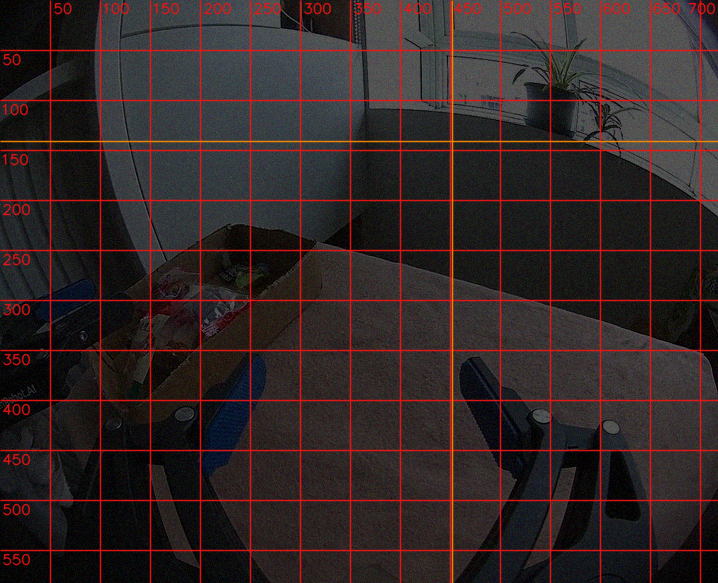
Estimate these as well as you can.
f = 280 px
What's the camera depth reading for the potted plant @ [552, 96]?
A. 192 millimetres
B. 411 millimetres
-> B
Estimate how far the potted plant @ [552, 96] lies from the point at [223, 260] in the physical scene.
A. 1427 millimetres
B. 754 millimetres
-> B
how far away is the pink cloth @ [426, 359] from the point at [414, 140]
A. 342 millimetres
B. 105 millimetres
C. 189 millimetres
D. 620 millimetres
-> D
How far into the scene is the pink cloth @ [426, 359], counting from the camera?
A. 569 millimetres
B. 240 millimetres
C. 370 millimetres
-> B
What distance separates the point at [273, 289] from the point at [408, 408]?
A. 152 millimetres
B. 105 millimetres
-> A
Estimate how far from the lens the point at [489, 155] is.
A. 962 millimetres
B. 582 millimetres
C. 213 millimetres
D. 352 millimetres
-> B
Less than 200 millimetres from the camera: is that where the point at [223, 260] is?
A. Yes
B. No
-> B
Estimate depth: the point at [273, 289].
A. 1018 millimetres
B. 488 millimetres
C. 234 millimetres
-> C
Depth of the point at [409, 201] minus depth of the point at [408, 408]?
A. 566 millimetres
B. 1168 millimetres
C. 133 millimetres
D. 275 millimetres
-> A
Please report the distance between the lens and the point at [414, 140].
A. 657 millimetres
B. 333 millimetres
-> A
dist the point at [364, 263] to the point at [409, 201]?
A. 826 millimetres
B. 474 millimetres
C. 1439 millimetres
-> B
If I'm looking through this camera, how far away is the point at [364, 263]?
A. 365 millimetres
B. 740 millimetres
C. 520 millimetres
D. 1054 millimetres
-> A
